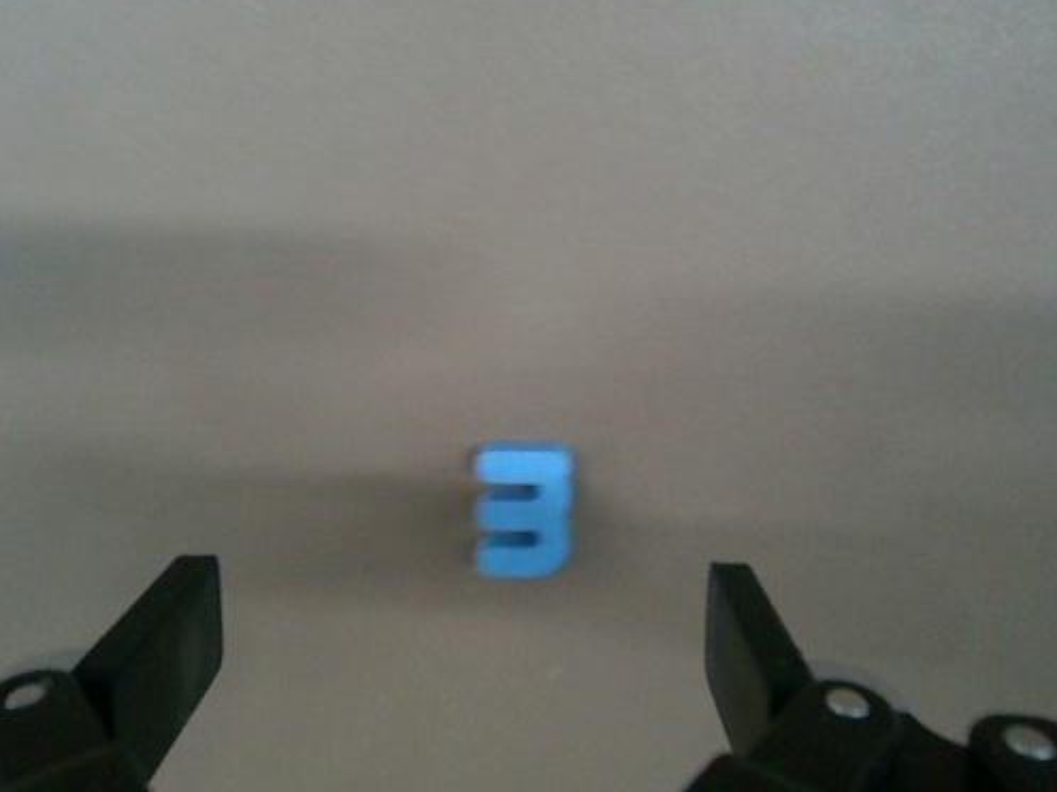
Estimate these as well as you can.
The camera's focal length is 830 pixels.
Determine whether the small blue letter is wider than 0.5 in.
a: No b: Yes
b: Yes
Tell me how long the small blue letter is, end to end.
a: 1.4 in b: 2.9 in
a: 1.4 in
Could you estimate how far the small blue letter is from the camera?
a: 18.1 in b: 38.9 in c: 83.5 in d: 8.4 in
d: 8.4 in
